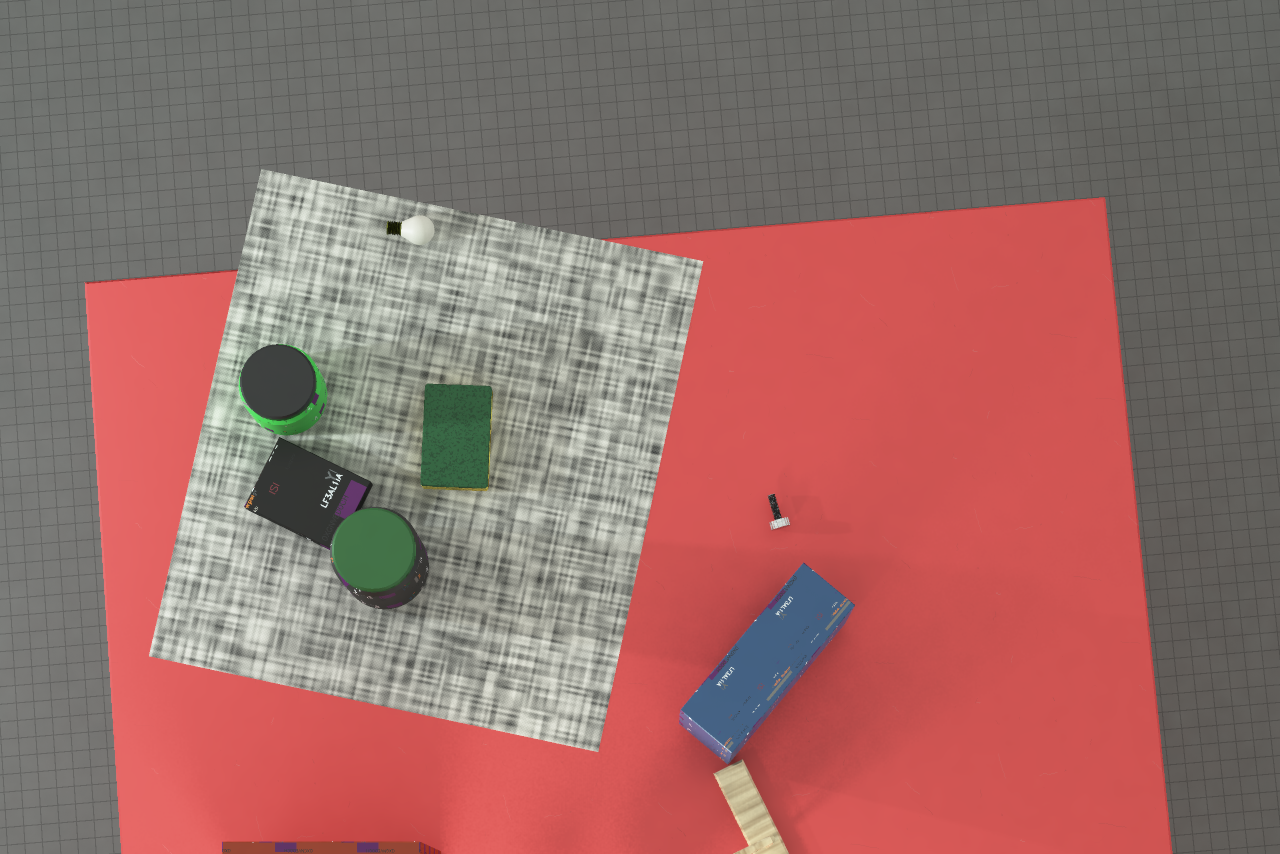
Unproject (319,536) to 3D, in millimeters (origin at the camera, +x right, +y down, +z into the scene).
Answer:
(-298, 102, 3502)

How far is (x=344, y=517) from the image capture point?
137.96 inches

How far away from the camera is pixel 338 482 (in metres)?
3.51

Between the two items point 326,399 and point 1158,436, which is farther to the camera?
point 1158,436

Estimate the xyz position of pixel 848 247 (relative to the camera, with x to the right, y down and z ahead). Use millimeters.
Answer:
(197, -170, 3565)

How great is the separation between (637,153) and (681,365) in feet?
2.90

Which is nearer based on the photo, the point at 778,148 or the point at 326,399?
the point at 326,399

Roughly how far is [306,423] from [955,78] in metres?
1.20

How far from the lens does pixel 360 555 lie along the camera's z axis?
337.5 cm

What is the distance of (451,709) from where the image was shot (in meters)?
3.51

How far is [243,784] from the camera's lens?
3499mm

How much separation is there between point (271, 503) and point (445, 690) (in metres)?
0.24

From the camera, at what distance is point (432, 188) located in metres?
4.39

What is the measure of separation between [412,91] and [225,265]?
0.979ft

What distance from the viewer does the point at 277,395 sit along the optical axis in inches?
135.91

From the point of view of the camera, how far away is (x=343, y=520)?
133.81 inches

